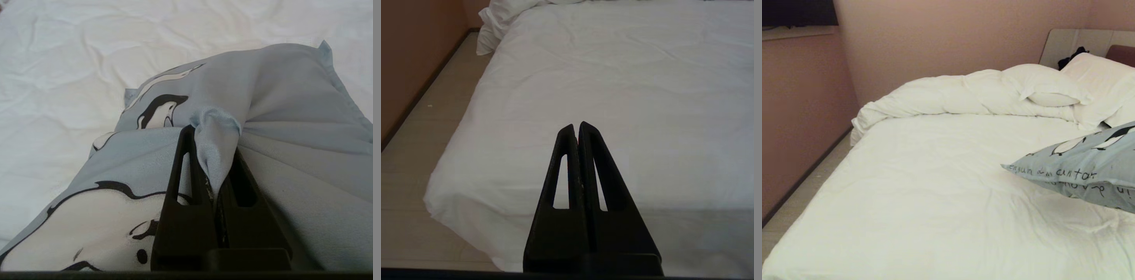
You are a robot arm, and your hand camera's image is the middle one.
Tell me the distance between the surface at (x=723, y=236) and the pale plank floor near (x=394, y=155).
1.399 meters

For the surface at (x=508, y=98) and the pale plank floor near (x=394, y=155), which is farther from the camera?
the pale plank floor near (x=394, y=155)

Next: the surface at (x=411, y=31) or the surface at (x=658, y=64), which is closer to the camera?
the surface at (x=658, y=64)

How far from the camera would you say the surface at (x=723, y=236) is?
0.446 meters

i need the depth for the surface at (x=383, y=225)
0.958 meters

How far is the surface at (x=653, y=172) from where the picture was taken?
0.443 meters

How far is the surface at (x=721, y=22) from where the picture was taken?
0.987 meters

